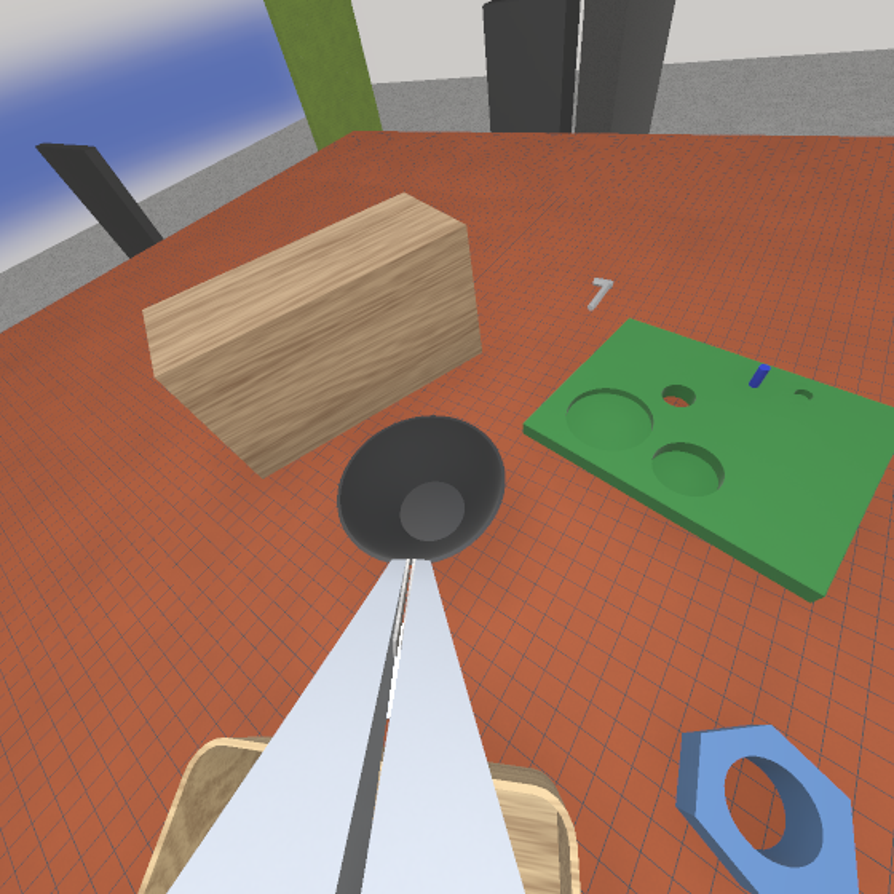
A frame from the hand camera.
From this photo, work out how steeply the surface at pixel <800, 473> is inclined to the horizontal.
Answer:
around 0°
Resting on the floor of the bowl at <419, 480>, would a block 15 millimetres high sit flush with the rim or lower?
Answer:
yes
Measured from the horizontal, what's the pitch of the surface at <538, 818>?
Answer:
around 0°
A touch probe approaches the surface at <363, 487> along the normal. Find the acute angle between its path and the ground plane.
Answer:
around 34°
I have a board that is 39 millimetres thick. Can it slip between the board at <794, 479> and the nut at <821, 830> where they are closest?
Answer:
yes
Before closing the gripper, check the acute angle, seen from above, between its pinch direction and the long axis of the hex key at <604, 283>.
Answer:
around 55°
